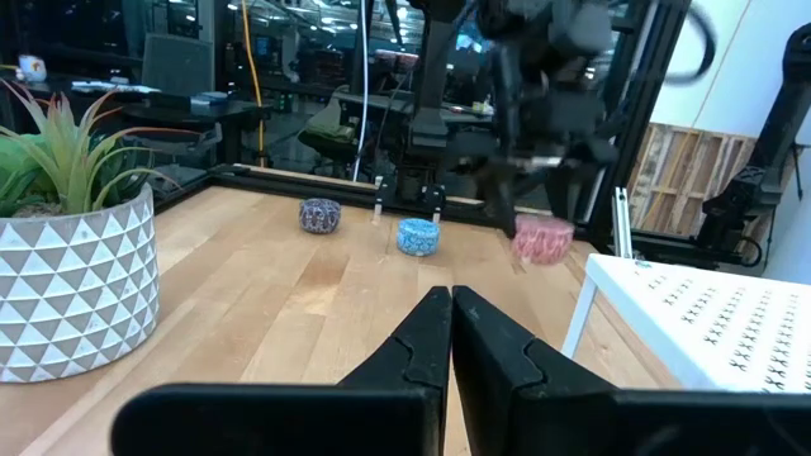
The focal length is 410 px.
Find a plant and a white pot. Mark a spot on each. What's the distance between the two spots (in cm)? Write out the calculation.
Plant: at (71, 160), depth ~ 27.5 cm
White pot: at (77, 259), depth ~ 27.4 cm
Gap in the image plane ~ 6.7 cm
Depth gap = 27.5 - 27.4 = 0.1 cm
Distance = sqrt(gap in the image plane**2 + depth gap**2) = sqrt(6.7**2 + 0.1**2) = 6.7 cm
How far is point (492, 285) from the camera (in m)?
0.555
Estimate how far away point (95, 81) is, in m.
2.068
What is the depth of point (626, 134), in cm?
71.3
